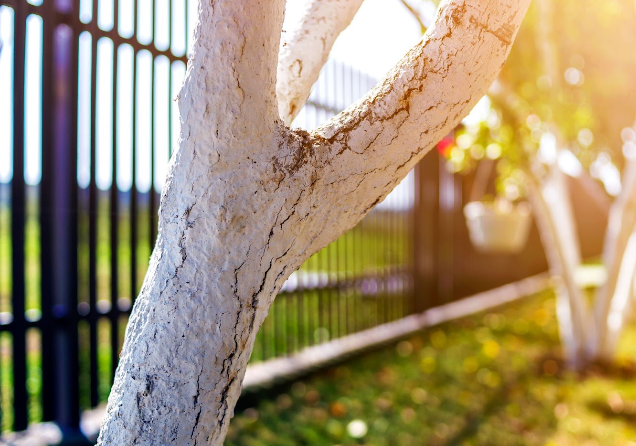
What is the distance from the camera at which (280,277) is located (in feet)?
3.85

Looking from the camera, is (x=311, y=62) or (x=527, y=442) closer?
(x=311, y=62)

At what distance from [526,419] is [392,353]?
1.73 meters

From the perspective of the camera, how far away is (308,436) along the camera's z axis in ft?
10.3

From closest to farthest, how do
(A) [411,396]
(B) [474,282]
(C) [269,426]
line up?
1. (C) [269,426]
2. (A) [411,396]
3. (B) [474,282]

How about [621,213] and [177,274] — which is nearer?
[177,274]

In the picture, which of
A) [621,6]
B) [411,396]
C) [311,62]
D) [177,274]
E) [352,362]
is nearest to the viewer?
[177,274]

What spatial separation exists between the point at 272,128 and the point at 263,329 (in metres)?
3.13

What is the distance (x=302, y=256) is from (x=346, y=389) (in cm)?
301

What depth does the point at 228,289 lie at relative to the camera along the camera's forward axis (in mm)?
1072

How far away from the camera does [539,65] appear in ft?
15.6

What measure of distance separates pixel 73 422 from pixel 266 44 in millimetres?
2429

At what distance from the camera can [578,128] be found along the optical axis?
448cm

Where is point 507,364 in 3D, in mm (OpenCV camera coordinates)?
(1606, 1201, 4715)

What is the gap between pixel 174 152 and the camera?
1.14 metres

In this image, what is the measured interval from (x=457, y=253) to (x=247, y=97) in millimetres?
6195

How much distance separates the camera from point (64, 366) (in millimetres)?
2760

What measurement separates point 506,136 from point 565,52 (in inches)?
131

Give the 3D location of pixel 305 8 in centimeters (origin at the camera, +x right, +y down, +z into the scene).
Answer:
(-3, -55, 145)

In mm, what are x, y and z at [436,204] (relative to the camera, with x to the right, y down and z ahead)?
(1315, -208, 6205)

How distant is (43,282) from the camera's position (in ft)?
8.78

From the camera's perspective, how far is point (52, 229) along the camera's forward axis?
2743 mm
